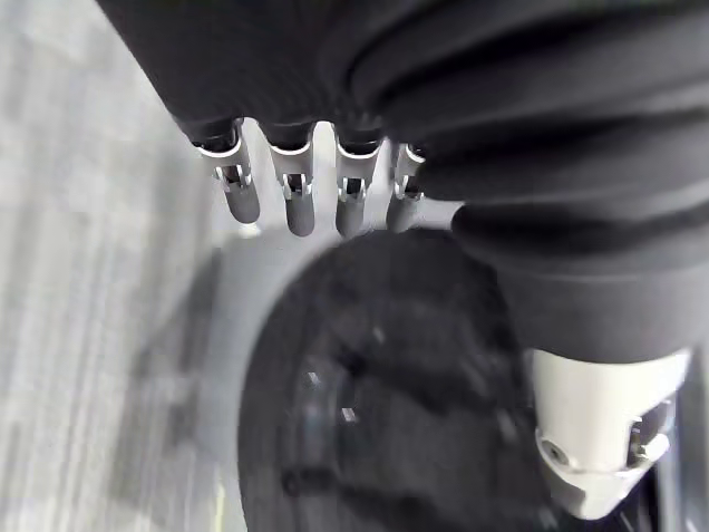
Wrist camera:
Q1. Depth estimate for the surface at (26,465), please. No need to be exact.
A1. The depth is 45 cm.

Q2. Can you tell if the surface at (202,94) is closer to the camera than the surface at (89,113)?
A2. Yes.

Q3. Which is farther away in this picture, the surface at (139,282) or the surface at (41,317)?
A3. the surface at (139,282)

Q4. What depth would a depth sensor at the camera report for the surface at (371,268)? No need to be exact.
A4. Approximately 36 cm.

